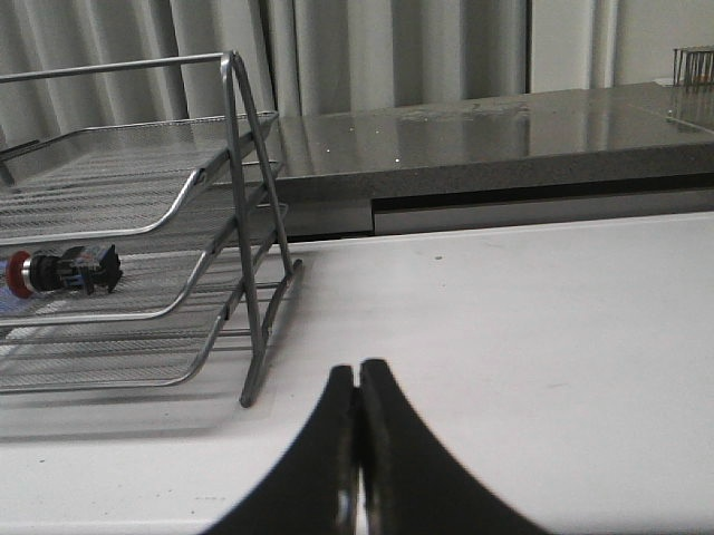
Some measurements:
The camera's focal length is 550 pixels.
How far off is the rack seen at (135, 223) from whoever took this picture (meters)? Number only. 0.397
The spot at (349, 463) is how far from the camera (meters)? Number only. 0.077
What's the distance between the rack seen at (135, 223) and the spot at (85, 412) (meters)? Number only. 0.176
Estimate the distance between the camera and the spot at (690, 357). Measure in meters. Number only. 0.446
